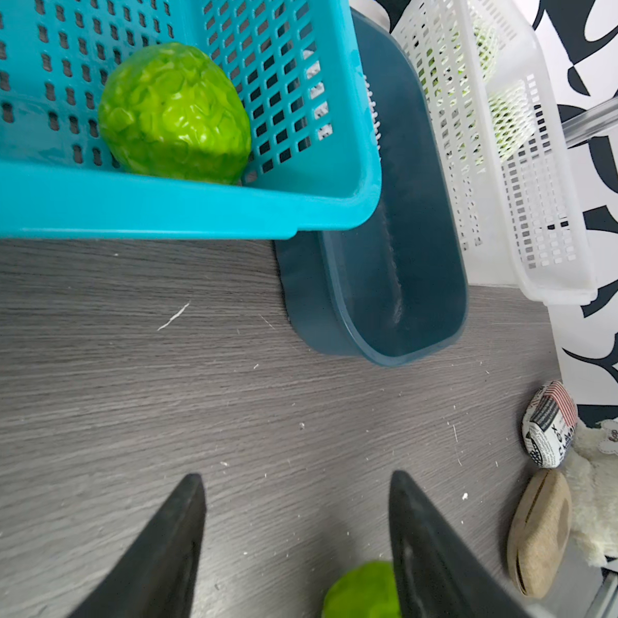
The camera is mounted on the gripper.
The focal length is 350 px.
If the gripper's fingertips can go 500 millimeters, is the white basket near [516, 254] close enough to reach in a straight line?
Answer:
Yep
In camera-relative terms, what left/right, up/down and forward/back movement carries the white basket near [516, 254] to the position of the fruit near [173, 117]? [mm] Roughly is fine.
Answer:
Left by 228 millimeters / up by 42 millimeters / back by 119 millimeters
